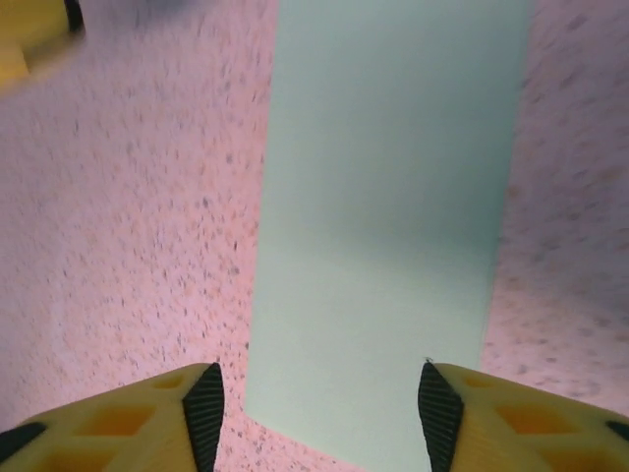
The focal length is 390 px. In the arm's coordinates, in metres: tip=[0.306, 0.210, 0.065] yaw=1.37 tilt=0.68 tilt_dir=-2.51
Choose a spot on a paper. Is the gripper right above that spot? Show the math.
Paper: pixel (391, 120)
Going straight down, the gripper lands at: (403, 328)
Offset right in the image ≈ -0.002 m
Offset up in the image ≈ 0.077 m
Image right, in the arm's axes = (cos(yaw), sin(yaw)) = (cos(1.37), sin(1.37)) = (0.199, 0.980)
Image up, in the arm's axes = (-sin(yaw), cos(yaw)) = (-0.980, 0.199)
Move = offset right × image right + offset up × image up = -0.002 × (0.199, 0.980) + 0.077 × (-0.980, 0.199) = (-0.076, 0.013) m
Goal = tip + move = (0.306, 0.210) + (-0.076, 0.013) = (0.230, 0.223) m
Length of the move = √((-0.076)² + 0.013²) = 0.077 m
Lined up (within 0.02 m)? 0.077 ≥ 0.02, so no
